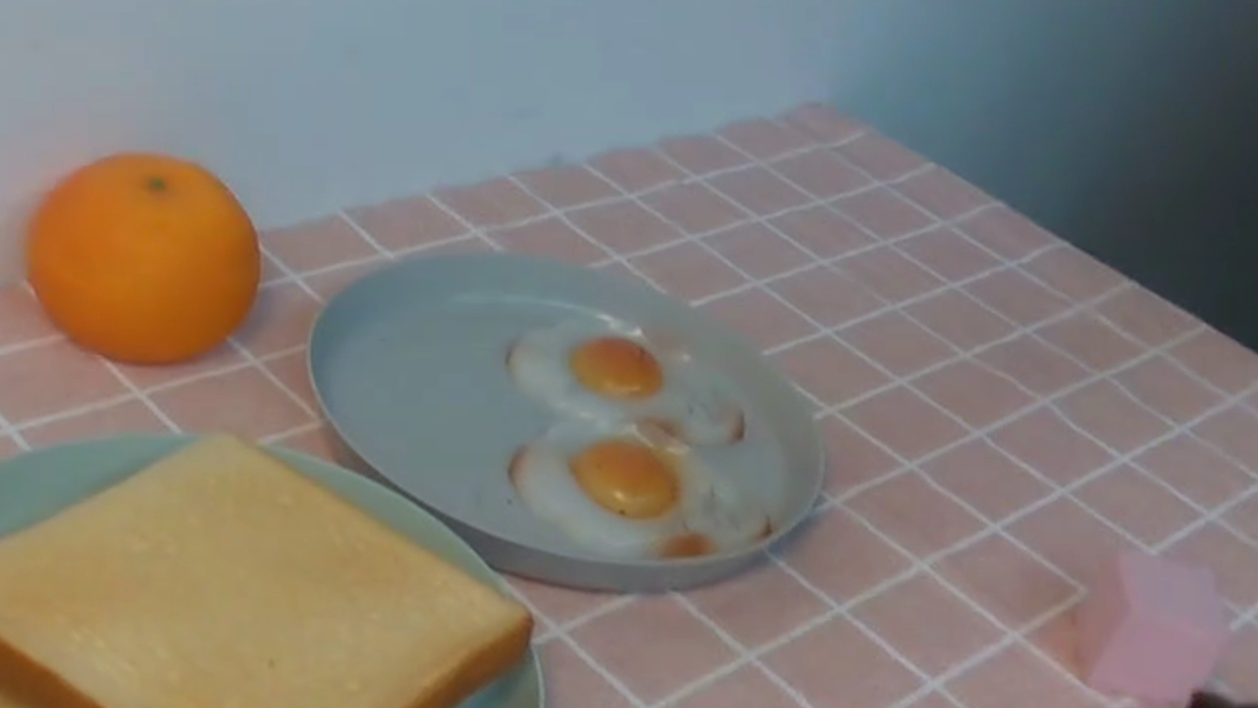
If this image were projected onto a thin screen and watched from in front of the screen, would the fried egg at pixel column 607, row 375 appear to the right or left of the orange at pixel column 138, row 236?
A. right
B. left
Answer:
A.
Suppose the image is rotated 180 degrees. Which of the orange at pixel column 138, row 236 or the fried egg at pixel column 607, row 375 would end up nearer the top edge?
A. the orange
B. the fried egg
Answer:
B.
